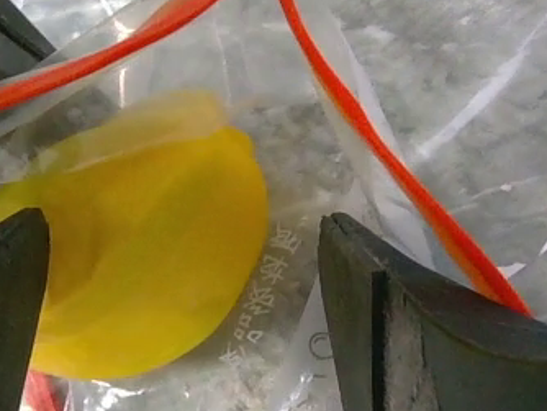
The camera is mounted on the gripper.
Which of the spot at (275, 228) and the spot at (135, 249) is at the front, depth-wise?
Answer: the spot at (135, 249)
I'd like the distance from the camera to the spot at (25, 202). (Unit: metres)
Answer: roughly 0.152 m
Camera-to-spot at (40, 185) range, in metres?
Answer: roughly 0.153 m
